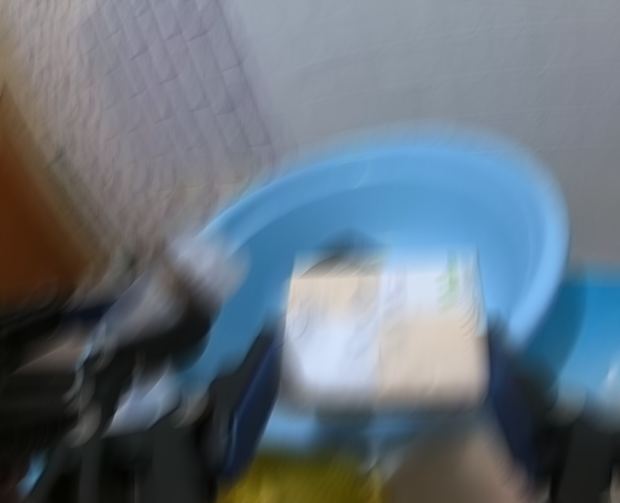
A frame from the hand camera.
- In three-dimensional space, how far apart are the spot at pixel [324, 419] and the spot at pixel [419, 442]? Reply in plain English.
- Roughly 94mm in a straight line.
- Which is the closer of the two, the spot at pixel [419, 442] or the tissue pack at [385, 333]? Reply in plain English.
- The tissue pack at [385, 333] is nearer.
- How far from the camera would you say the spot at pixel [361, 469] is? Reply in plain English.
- The camera is 188mm from the spot at pixel [361, 469].
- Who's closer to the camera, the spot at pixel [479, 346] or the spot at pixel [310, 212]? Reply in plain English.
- The spot at pixel [479, 346] is closer to the camera.
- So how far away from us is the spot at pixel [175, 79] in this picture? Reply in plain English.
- That's 853mm.
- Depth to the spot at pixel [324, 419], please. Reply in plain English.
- The spot at pixel [324, 419] sits about 131mm away.
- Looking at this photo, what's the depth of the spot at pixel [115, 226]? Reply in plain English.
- About 1573mm from the camera.
